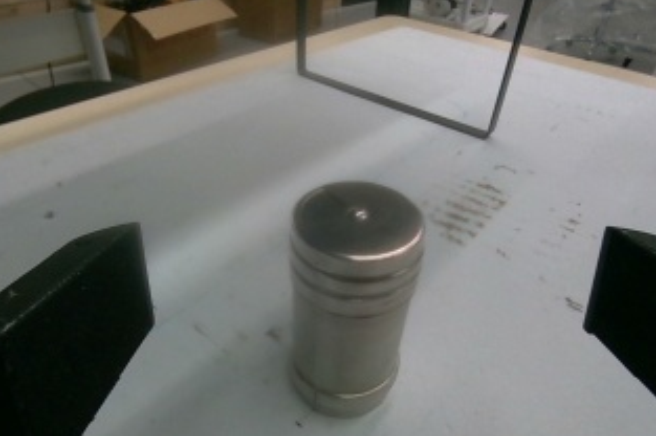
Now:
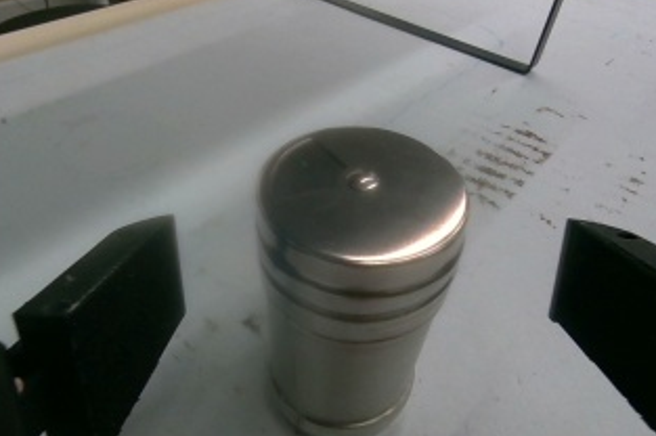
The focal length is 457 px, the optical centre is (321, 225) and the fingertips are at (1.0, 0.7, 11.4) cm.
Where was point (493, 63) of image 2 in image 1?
[458, 131]
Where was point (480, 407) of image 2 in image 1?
[452, 389]
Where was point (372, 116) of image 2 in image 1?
[361, 174]
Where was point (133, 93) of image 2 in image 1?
[162, 160]
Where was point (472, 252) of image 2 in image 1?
[441, 277]
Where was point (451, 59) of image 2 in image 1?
[424, 128]
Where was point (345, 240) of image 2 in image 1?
[348, 246]
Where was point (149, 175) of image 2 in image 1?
[183, 225]
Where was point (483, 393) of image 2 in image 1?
[453, 379]
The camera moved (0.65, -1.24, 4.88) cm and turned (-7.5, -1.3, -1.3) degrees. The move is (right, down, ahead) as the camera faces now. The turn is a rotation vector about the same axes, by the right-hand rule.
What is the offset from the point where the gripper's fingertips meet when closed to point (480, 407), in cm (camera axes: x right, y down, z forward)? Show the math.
Same point in image 1: (452, 389)
Lens distortion: small
With the camera's turn undone = (452, 389) rotated by (7.5, 1.3, 1.3) degrees = (455, 328)
Disparity in y = 328 - 407 = -79 px
Pixels from centre = 328 - 225 = 103 px
Depth = (focal length * move down - pixels from centre * move ahead) / disparity = (457 * (-1.24) - 103 * 4.88) / (-79) = (-566.68 - 502.64) / (-79) = -1069.32 / (-79) = 13.5 cm
Right of the camera = (x - centre x) * depth / focal length = (480 - 321) * 13.5 / 457 = 4.7 cm
Down from the camera = (y - centre y) * depth / focal length = (407 - 225) * 13.5 / 457 = 5.4 cm
Offset = (right, down, depth) - fingertips = (4.7, 5.4, 13.5) - (1.0, 0.7, 11.4) = (3.7, 4.7, 2.1) cm
Between the fingers? no
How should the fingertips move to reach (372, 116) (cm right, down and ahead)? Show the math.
Same point in image 1: (361, 174)
Lens distortion: small
With the camera's turn undone = (361, 174) rotated by (7.5, 1.3, 1.3) degrees = (374, 113)
Disparity in y = 113 - 116 = -3 px, too small to triangulate
Estimated depth ≈ 24.9 cm
Right of the camera = (x - centre x) * depth / focal length = (372 - 321) * 24.9 / 457 = 2.8 cm
Down from the camera = (y - centre y) * depth / focal length = (116 - 225) * 24.9 / 457 = -5.9 cm
Offset = (right, down, depth) - fingertips = (2.8, -5.9, 24.9) - (1.0, 0.7, 11.4) = (1.8, -6.6, 13.5) cm
Between the fingers? no
